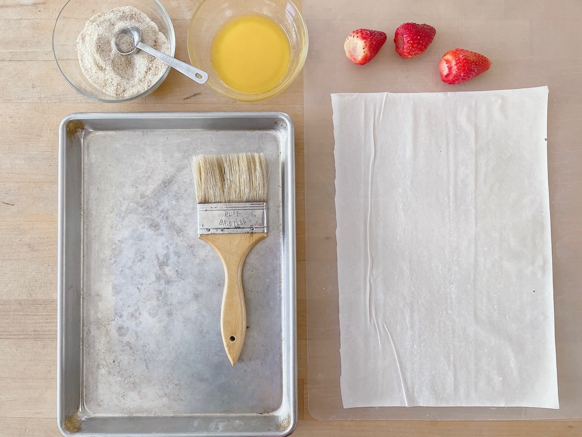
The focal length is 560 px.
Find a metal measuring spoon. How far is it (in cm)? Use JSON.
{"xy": [157, 53], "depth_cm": 56.9}
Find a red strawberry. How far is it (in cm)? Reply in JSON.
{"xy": [461, 66], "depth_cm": 58.4}
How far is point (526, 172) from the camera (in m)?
0.60
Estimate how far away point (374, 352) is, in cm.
58.7
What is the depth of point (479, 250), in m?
0.59
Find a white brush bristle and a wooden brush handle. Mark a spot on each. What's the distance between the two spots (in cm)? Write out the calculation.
White brush bristle: at (229, 177), depth ≈ 56.7 cm
Wooden brush handle: at (233, 287), depth ≈ 56.9 cm
Gap across the image ≈ 11.0 cm
Depth gap = 56.9 - 56.7 = 0.2 cm
Straight-line distance = √(gap across the image² + depth gap²) = √(11.0² + 0.2²) = 11.0 cm
